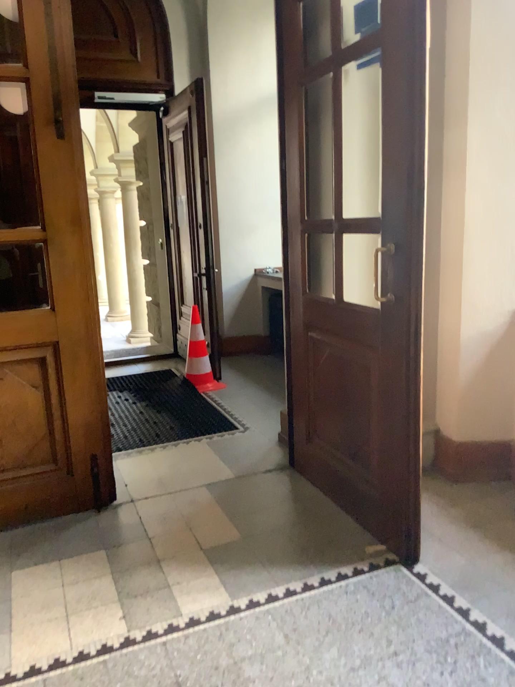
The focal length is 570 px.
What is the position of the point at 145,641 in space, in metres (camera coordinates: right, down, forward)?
(-0.39, 1.08, 2.01)

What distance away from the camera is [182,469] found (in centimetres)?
343

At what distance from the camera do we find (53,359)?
2764 mm

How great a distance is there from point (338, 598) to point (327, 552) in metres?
0.29

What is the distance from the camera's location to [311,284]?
3053mm

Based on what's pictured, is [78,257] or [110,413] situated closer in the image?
[78,257]

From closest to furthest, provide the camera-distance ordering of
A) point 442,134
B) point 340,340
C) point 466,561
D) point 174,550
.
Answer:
1. point 466,561
2. point 174,550
3. point 340,340
4. point 442,134

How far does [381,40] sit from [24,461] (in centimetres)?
245

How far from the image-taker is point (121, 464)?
353 centimetres

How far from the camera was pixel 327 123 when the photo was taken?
2826 millimetres

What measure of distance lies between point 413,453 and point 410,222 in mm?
944

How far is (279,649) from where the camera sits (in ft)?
6.38

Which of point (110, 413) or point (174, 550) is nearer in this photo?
point (174, 550)

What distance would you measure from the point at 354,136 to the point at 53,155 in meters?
1.48

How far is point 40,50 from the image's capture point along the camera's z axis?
2.52 m

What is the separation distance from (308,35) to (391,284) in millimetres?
1512

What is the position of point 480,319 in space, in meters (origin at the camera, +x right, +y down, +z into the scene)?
(1.17, -0.09, 2.97)

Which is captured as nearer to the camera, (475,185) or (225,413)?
(475,185)

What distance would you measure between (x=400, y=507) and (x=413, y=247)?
112 centimetres

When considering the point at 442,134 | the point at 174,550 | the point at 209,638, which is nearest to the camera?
the point at 209,638

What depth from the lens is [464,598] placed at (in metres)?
2.16

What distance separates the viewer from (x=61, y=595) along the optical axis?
227cm

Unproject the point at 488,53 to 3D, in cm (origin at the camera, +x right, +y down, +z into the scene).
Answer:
(112, -137, 276)
